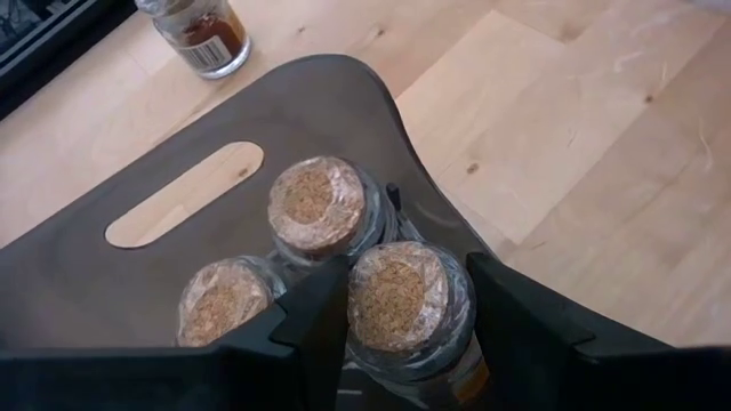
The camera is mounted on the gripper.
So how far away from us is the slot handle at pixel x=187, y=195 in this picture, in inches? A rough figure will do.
8
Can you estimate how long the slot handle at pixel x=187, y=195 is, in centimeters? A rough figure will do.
9
